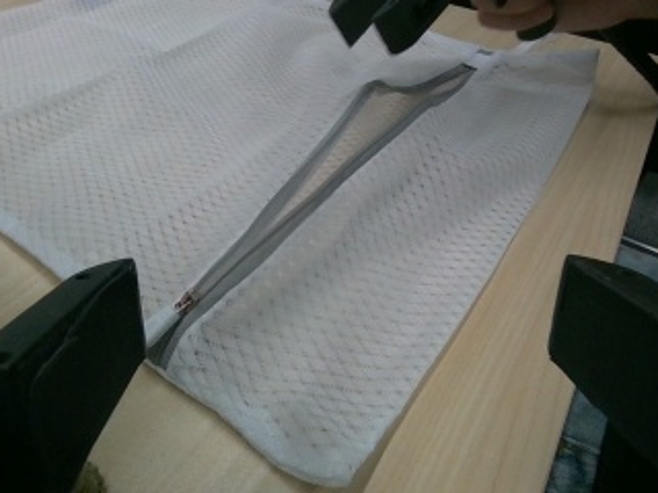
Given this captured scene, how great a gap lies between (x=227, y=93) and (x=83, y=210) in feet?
0.484

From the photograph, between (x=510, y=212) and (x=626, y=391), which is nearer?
(x=626, y=391)

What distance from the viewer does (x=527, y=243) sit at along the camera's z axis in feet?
0.806

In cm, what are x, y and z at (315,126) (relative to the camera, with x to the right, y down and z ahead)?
(-1.0, -8.3, 30.8)

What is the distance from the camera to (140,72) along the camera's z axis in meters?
0.341

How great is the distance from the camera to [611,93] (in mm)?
366

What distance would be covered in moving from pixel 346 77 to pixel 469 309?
0.225 m

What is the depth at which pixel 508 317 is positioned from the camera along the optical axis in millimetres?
211

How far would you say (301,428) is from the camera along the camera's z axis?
0.165 metres

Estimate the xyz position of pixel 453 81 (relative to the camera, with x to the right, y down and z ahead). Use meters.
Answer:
(0.100, -0.133, 0.365)

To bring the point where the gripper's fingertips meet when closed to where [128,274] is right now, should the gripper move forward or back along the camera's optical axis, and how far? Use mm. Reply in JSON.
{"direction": "back", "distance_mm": 26}

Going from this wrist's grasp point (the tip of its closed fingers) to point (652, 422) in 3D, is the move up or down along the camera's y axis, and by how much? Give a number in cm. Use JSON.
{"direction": "down", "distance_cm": 2.0}

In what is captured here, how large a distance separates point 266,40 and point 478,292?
0.297 metres

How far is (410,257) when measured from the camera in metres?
0.231

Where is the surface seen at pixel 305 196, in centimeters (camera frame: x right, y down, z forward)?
(-1.4, -2.9, 25.7)

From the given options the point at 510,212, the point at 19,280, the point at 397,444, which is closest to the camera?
the point at 397,444

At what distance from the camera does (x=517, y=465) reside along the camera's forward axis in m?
0.166

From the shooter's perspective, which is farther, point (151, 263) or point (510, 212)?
point (510, 212)

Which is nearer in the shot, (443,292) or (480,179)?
(443,292)

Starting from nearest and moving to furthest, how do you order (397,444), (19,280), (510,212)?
(397,444) → (19,280) → (510,212)

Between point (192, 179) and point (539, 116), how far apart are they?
0.252 meters

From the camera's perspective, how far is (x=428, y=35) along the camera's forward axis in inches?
16.79

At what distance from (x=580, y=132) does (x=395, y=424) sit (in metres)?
0.259

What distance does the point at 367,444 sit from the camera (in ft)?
0.544

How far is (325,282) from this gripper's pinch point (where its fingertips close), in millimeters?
101

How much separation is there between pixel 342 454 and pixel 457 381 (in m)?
0.058

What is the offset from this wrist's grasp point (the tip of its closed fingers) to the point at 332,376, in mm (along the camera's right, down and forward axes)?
(-2, 46, 69)
